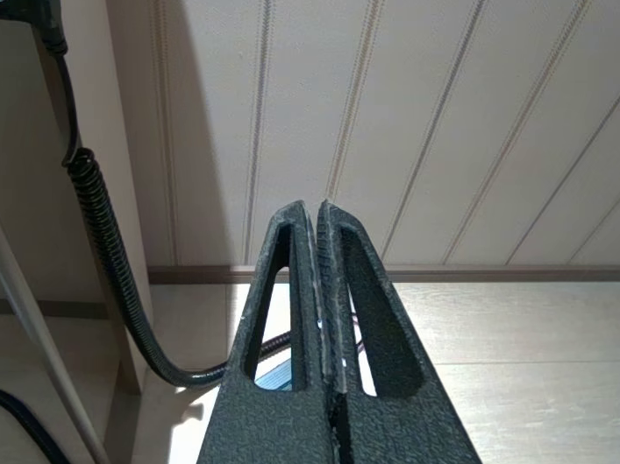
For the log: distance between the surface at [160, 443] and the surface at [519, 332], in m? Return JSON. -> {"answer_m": 0.73}
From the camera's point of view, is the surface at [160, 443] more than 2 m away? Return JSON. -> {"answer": false}
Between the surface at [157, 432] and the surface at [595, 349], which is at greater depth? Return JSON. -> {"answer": "surface at [595, 349]"}
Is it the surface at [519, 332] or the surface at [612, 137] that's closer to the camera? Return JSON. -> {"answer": "surface at [612, 137]"}
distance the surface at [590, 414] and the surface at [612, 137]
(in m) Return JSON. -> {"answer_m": 0.51}
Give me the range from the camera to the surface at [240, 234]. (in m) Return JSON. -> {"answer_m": 1.05}
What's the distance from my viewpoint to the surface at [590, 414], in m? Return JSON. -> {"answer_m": 1.09}
